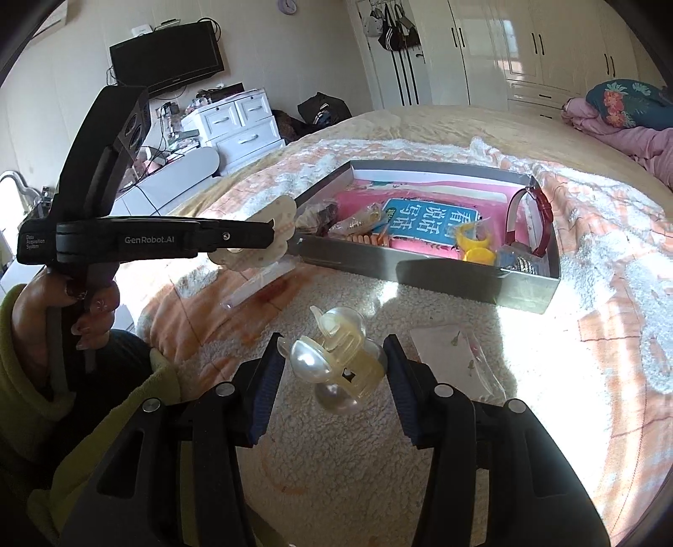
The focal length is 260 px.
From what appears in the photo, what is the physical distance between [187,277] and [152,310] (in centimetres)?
6.5

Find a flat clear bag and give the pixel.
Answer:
[261,282]

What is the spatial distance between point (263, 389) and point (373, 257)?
0.527 feet

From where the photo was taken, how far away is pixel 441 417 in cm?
6.5

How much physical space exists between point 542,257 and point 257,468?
282mm

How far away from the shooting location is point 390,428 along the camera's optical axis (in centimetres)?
13.1

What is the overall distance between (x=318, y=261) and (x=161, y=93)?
1.74m

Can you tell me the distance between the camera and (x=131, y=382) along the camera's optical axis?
178 millimetres

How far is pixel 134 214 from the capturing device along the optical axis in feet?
3.10

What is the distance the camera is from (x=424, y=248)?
25.0 cm

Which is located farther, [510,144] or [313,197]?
[510,144]

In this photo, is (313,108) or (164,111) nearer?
(164,111)

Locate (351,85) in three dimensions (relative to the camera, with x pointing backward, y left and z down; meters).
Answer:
(-2.493, -0.200, -2.304)

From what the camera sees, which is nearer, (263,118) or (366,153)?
(366,153)

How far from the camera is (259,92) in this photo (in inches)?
53.24

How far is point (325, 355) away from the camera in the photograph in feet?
0.30

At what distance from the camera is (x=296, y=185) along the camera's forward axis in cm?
47.3

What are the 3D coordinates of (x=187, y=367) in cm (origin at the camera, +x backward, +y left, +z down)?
(-19.9, 13.5, 8.4)
